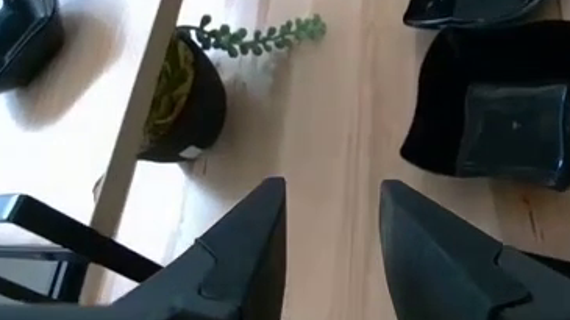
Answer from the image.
Please report the left/right offset of the angular plate at 506,114 from the gripper.
A) left 11.0 cm B) right 11.0 cm

B

Please report the left/right offset of the small potted plant at 181,91 from the gripper.
A) right 9.0 cm B) left 9.0 cm

B

How far in front of the end effector tip, along its axis, is the small potted plant at 181,91?
A) 24.7 cm B) 36.2 cm

A

The angular plate at 506,114: how far in front of the fingers, along the direction the hand points?
A) 17.4 cm B) 9.8 cm

A

